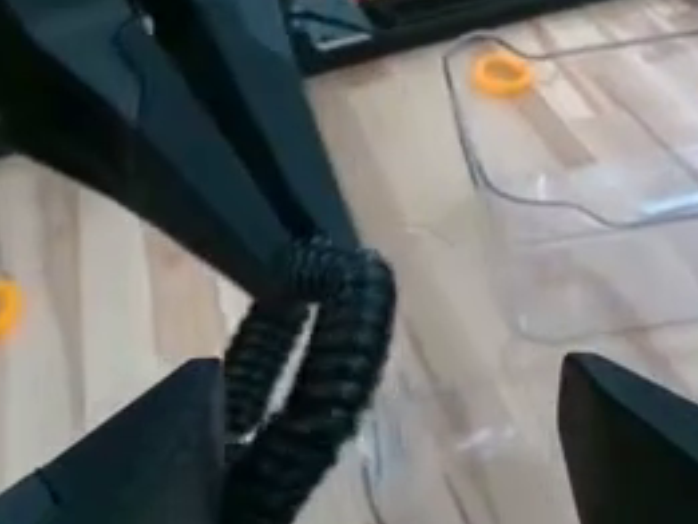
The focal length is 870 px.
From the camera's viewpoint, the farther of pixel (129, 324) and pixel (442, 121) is pixel (442, 121).
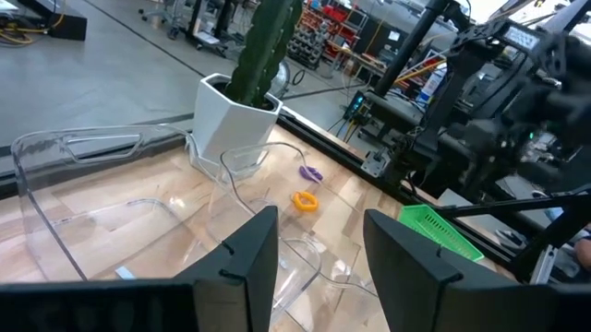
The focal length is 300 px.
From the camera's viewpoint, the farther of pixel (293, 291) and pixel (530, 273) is pixel (530, 273).
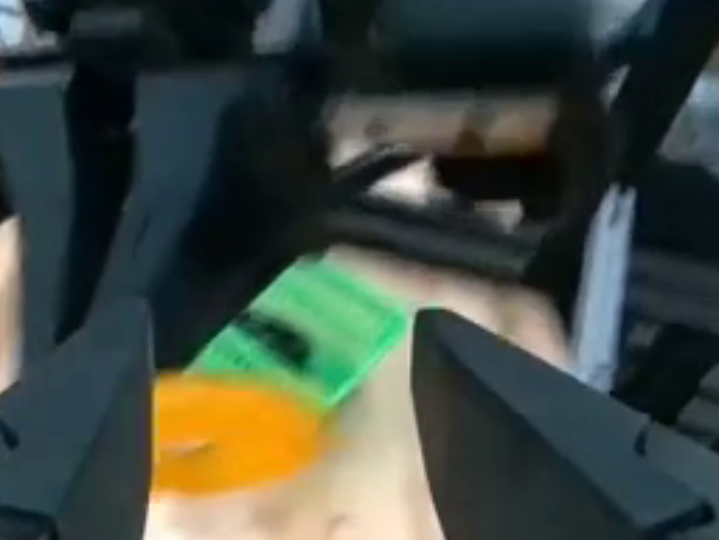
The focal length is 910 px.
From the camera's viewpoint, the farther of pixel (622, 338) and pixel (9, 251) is pixel (622, 338).
